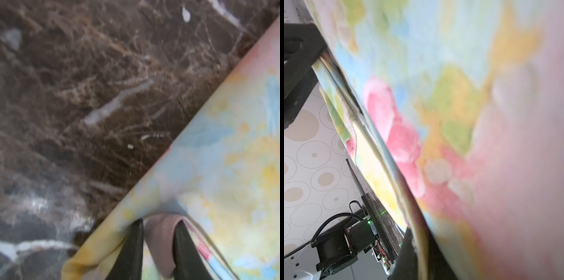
> Please report the left/right offset of the floral skirt seen at x=274, y=145 from the gripper. (in inches) A rough figure will do. Number only. Use signs: + is right.
3
> Report the distance the floral skirt seen at x=274, y=145 lies ahead of the fingertips along the gripper's heading. (in inches) A rough figure will do. Number only.
1
